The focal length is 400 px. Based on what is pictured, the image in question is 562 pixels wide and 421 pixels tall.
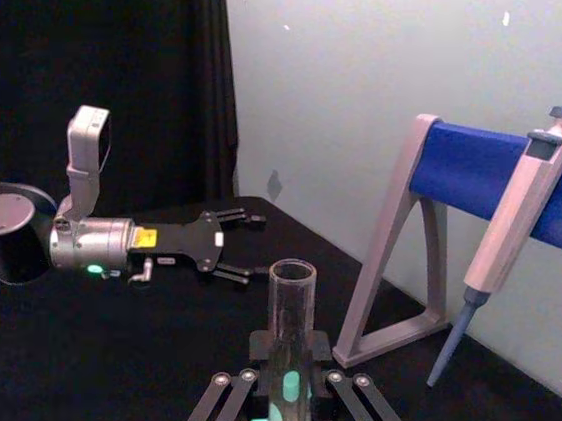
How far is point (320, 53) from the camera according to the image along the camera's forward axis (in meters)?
0.670

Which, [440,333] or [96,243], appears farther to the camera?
[440,333]

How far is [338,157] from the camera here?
681mm

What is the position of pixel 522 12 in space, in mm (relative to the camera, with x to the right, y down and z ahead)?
(233, -191, 386)

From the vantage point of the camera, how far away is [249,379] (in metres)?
0.133

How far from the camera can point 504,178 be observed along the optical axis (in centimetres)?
31.1

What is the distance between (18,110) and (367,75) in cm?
69.6

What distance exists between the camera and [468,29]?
43.7cm

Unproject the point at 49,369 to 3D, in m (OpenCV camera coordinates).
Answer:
(-0.251, 0.172, 0.413)

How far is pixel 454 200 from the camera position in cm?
34.6

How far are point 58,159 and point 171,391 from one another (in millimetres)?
665

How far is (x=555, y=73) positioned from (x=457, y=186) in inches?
5.89

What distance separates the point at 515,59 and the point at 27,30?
0.846 m

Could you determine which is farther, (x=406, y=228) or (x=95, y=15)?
(x=95, y=15)

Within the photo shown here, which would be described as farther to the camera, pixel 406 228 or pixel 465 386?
pixel 406 228

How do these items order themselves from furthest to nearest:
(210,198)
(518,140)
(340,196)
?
(210,198)
(340,196)
(518,140)

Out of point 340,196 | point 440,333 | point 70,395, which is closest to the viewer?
point 70,395

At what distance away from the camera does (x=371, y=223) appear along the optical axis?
638 mm

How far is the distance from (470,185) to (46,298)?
0.547 m

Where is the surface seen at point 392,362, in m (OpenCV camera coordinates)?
(0.127, 0.174, 0.447)

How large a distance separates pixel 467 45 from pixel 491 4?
0.043 meters

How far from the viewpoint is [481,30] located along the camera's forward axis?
42.4 cm

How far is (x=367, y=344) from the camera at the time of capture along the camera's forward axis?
45.6cm
